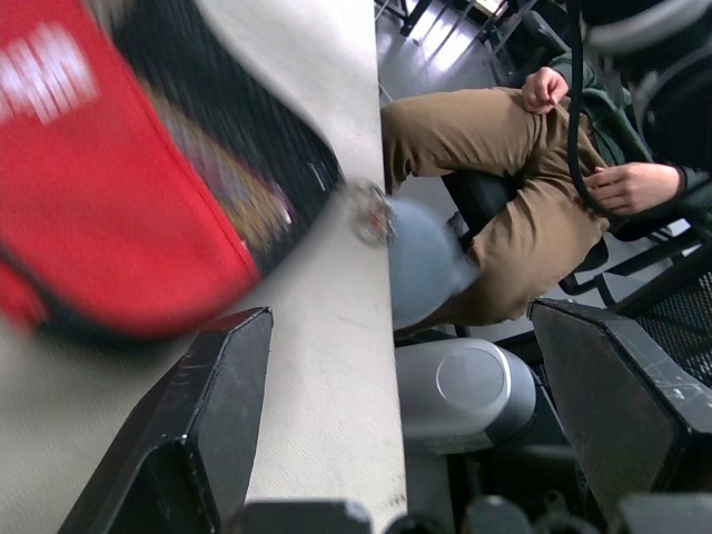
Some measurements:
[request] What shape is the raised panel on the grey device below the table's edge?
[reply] Round, like a disc
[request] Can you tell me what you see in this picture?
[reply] I see a blurry red and black pouch with a mesh window on a pale tabletop, a blurred bluish-grey object at the table's edge, and someone in brown trousers sitting beyond it, with my black gripper jaws in the foreground.
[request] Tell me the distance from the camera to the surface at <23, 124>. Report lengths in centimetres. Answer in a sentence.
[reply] Looking through the camera, the surface at <23, 124> is about 12.5 centimeters away.
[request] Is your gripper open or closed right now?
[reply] My gripper is open, with its two jaws spread wide apart.
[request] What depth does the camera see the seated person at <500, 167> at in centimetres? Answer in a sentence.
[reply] From where the picture was taken, the seated person at <500, 167> is about 97.2 centimeters away.
